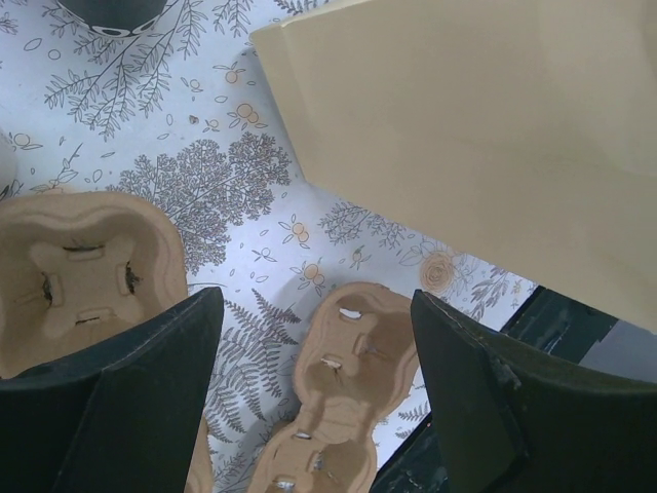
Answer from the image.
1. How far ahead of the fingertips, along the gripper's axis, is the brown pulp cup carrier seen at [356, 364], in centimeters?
roughly 6.8cm
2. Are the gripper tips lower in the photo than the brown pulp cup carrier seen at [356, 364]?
no
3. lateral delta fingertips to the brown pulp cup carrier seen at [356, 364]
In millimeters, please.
right by 33mm
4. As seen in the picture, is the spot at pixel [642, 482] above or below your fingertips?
below
